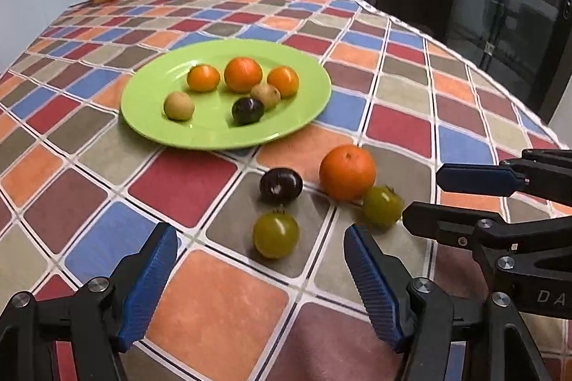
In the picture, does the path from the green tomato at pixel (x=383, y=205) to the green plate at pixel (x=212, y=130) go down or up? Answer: up
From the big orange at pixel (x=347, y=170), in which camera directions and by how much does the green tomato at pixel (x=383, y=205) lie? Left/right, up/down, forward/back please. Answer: 22 millimetres to the right, then 22 millimetres down, then 13 millimetres back
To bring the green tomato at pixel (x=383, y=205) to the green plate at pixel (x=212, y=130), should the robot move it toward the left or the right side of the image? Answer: left
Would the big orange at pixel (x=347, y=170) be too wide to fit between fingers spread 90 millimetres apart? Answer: no
